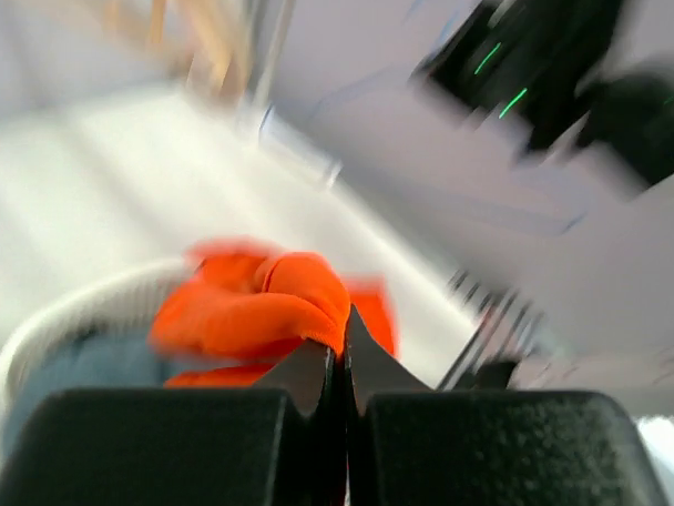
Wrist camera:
Estimate how far from the lens the surface at 170,243 is. Give it in centimeters.
Estimated at 61.1 cm.
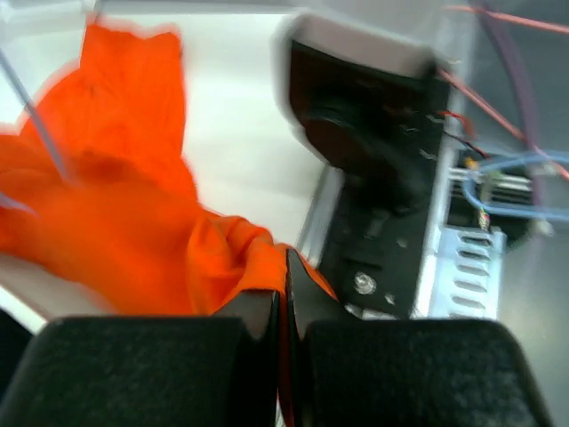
Estimate how far from the lens the surface at 443,94 is. Give it in centimeters.
Estimated at 28.9 cm.
